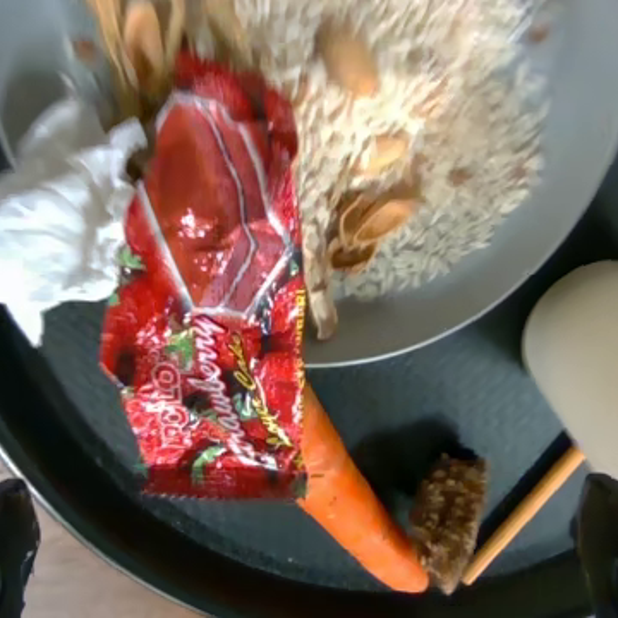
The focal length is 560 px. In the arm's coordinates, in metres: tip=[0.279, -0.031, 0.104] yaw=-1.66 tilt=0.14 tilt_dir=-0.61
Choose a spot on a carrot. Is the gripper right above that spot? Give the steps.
Carrot: at (352, 508)
Spot straight below the gripper: (291, 364)
Error right in the image ≈ 0.025 m
Error up in the image ≈ -0.073 m
Image right, in the arm's axes = (cos(yaw), sin(yaw)) = (cos(-1.66), sin(-1.66)) = (-0.089, -0.996)
Image up, in the arm's axes = (-sin(yaw), cos(yaw)) = (0.996, -0.089)
Move = error right × image right + error up × image up = 0.025 × (-0.089, -0.996) + (-0.073) × (0.996, -0.089) = (-0.075, -0.018) m
Target = tip + move = (0.279, -0.031) + (-0.075, -0.018) = (0.204, -0.049) m
Length of the move = √((-0.075)² + (-0.018)²) = 0.077 m
Lined up (within 0.02 m)? 0.077 ≥ 0.02, so no
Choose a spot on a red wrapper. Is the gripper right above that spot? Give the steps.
Red wrapper: at (217, 292)
Spot straight below the gripper: (291, 364)
Error right in the image ≈ -0.019 m
Error up in the image ≈ 0.019 m
Image right, in the arm's axes = (cos(yaw), sin(yaw)) = (cos(-1.66), sin(-1.66)) = (-0.089, -0.996)
Image up, in the arm's axes = (-sin(yaw), cos(yaw)) = (0.996, -0.089)
Move = error right × image right + error up × image up = -0.019 × (-0.089, -0.996) + 0.019 × (0.996, -0.089) = (0.021, 0.017) m
Target = tip + move = (0.279, -0.031) + (0.021, 0.017) = (0.300, -0.014) m
Length of the move = √(0.021² + 0.017²) = 0.027 m
Lined up (within 0.02 m)? 0.027 ≥ 0.02, so no
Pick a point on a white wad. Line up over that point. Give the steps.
White wad: at (43, 241)
Spot straight below the gripper: (291, 364)
Error right in the image ≈ -0.061 m
Error up in the image ≈ 0.034 m
Image right, in the arm's axes = (cos(yaw), sin(yaw)) = (cos(-1.66), sin(-1.66)) = (-0.089, -0.996)
Image up, in the arm's axes = (-sin(yaw), cos(yaw)) = (0.996, -0.089)
Move = error right × image right + error up × image up = -0.061 × (-0.089, -0.996) + 0.034 × (0.996, -0.089) = (0.039, 0.058) m
Target = tip + move = (0.279, -0.031) + (0.039, 0.058) = (0.318, 0.027) m
Length of the move = √(0.039² + 0.058²) = 0.070 m
Lined up to begin with (within 0.02 m)? 0.070 ≥ 0.02, so no
